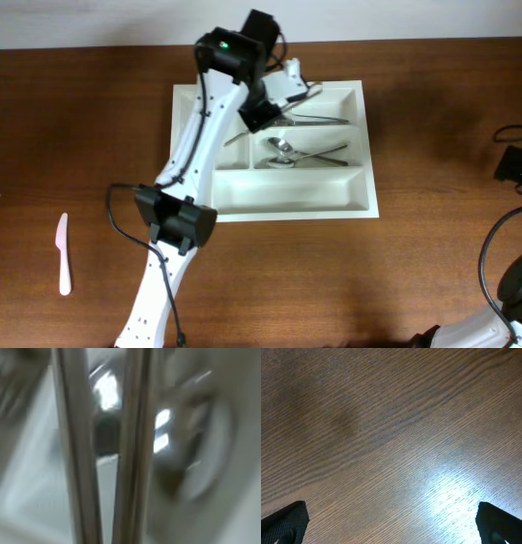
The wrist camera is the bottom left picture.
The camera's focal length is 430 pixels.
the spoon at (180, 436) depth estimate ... 226 millimeters.
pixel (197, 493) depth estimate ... 224 millimeters.
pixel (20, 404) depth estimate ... 229 millimeters.
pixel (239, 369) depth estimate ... 230 millimeters.
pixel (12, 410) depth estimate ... 230 millimeters.
